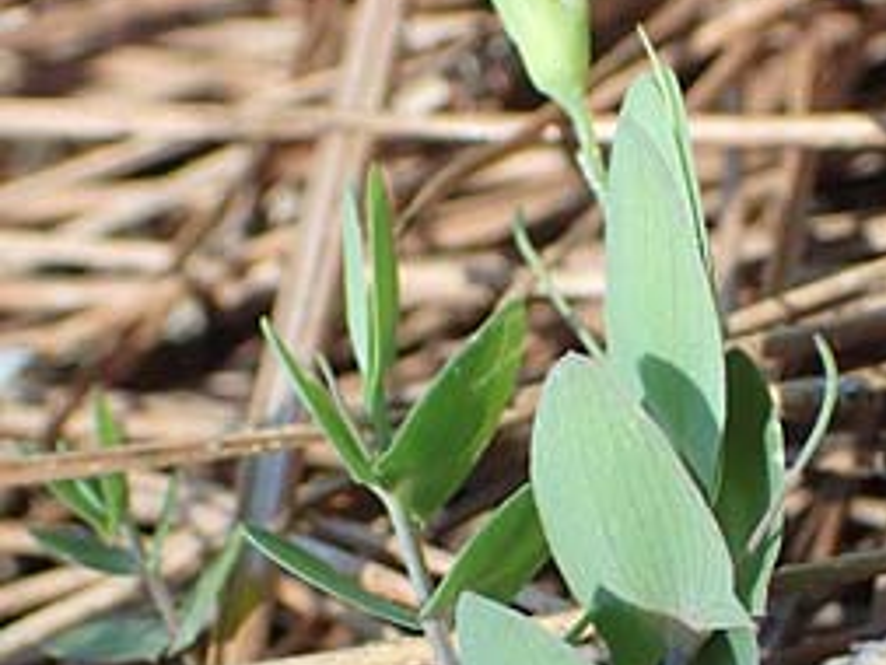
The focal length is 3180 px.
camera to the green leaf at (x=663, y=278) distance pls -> 12.5 centimetres
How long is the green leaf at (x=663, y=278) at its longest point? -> 1.6 centimetres
